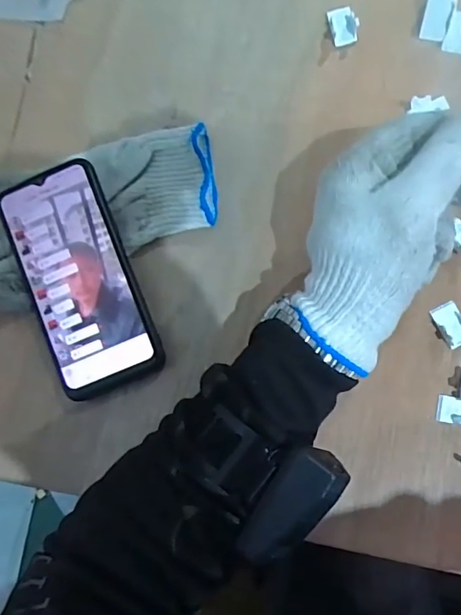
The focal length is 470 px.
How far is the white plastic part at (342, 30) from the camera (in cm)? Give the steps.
Edges: (340, 7), (348, 46)
Real size parallel to the image plane ≈ 2.9 cm
Size in the image = √((348 - 340)² + (46 - 7)²) = 40 px
Depth = focal length · real size / size in the image = 470 · 2.9 / 40 = 34.1 cm
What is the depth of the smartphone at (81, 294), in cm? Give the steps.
Edges: (39, 173), (121, 386)
Real size parallel to the image plane ≈ 16.4 cm
Size in the image = √((121 - 39)² + (386 - 173)²) = 228 px
Depth = focal length · real size / size in the image = 470 · 16.4 / 228 = 33.8 cm
